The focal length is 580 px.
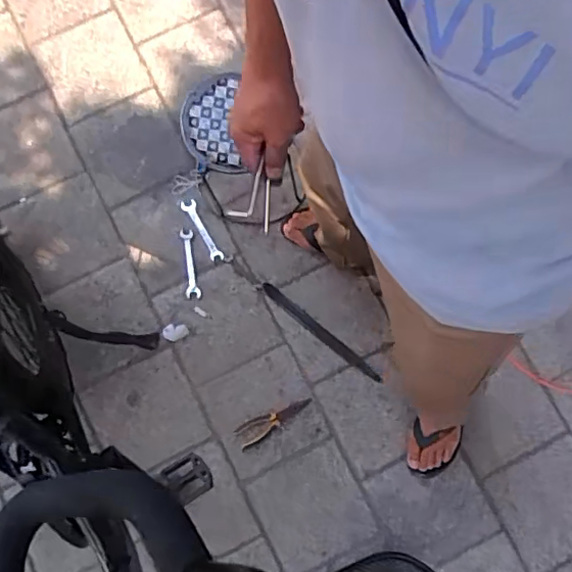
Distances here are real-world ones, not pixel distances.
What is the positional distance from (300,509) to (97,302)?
690mm

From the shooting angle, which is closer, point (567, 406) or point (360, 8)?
point (360, 8)

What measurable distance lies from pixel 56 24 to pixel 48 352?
36.60 inches

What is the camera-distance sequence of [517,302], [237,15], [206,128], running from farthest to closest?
[237,15]
[206,128]
[517,302]

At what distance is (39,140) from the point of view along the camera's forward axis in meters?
1.54

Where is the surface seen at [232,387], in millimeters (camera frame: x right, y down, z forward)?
(-127, 248, 1384)

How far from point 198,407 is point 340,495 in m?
0.40

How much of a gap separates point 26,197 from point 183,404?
655 mm

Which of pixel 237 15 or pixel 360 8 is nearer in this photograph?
pixel 360 8

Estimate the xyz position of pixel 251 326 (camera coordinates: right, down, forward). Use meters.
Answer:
(-0.081, 0.102, 1.415)

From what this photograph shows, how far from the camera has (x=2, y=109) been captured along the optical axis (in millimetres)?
1555

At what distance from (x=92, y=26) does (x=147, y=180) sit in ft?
1.48

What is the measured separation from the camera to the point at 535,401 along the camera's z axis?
131.4cm

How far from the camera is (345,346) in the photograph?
1.38m

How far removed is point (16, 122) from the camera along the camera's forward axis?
1.55m

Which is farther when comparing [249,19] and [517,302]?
[249,19]

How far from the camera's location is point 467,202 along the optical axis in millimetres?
397

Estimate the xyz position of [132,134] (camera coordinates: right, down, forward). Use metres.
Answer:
(-0.386, -0.378, 1.531)

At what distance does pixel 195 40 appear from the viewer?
5.104 feet

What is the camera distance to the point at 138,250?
1.46m

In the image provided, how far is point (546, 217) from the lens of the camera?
1.270 ft

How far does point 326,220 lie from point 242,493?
0.67 m

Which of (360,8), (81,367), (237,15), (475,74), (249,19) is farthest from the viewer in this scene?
(237,15)
